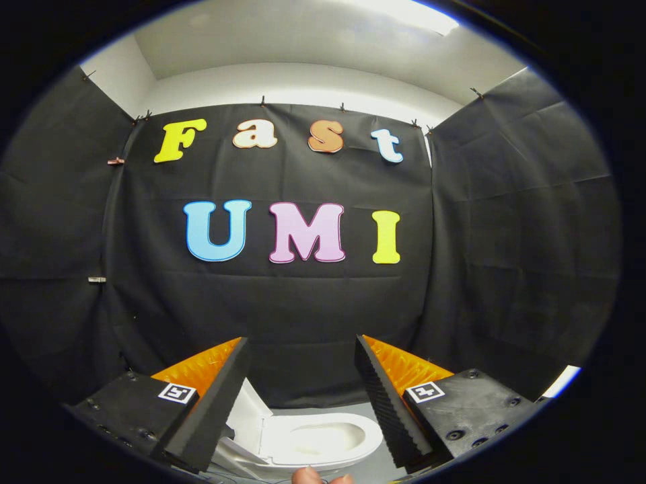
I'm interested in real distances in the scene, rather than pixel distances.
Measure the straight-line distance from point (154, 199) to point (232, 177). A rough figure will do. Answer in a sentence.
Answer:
The distance is about 0.44 meters.
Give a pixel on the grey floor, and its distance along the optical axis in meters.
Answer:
(365, 411), 0.89 meters
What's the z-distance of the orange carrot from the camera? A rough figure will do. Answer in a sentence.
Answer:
This image doesn't seem to have an orange carrot in it.
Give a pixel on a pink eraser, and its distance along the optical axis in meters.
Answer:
No pink eraser in view, so I can't say.
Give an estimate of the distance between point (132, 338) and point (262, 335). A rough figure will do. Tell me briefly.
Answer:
About 0.77 meters, straight-line.
